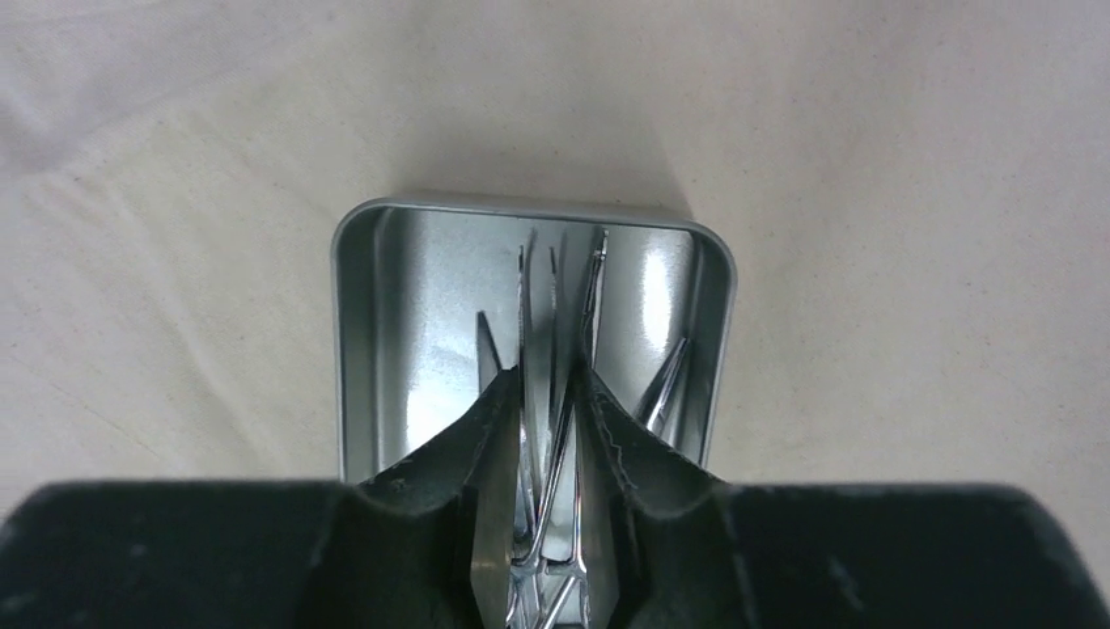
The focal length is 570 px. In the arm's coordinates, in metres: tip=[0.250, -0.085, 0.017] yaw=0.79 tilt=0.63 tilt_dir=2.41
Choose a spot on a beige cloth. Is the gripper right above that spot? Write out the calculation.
Beige cloth: at (872, 134)
Spot straight below the gripper: (547, 370)
Gap right in the picture: about 0.078 m
Gap up in the picture: about 0.062 m
Picture right, in the arm's axes = (cos(yaw), sin(yaw)) = (cos(0.79), sin(0.79)) = (0.704, 0.710)
Picture up, in the arm's axes = (-sin(yaw), cos(yaw)) = (-0.710, 0.704)
Move = gap right * picture right + gap up * picture up = 0.078 * (0.704, 0.710) + 0.062 * (-0.710, 0.704) = (0.011, 0.099) m
Goal = tip + move = (0.250, -0.085) + (0.011, 0.099) = (0.261, 0.014) m
Length of the move = sqrt(0.011^2 + 0.099^2) = 0.100 m
Lined up (within 0.02 m)? 0.100 >= 0.02, so no
